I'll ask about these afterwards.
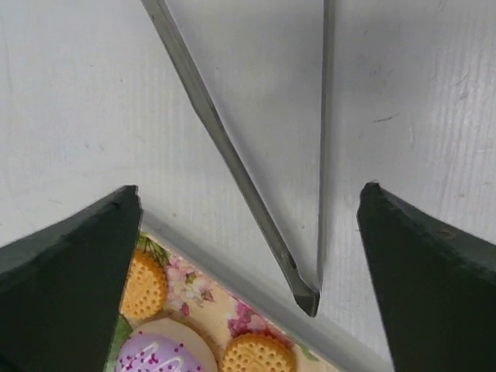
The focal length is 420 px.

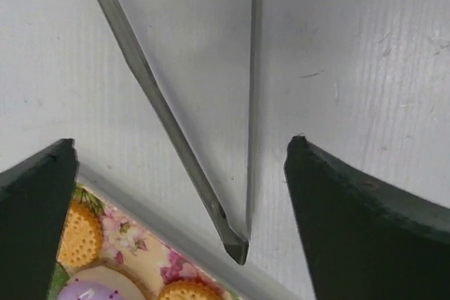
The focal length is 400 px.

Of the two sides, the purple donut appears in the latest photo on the left.
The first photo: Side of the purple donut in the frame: left.
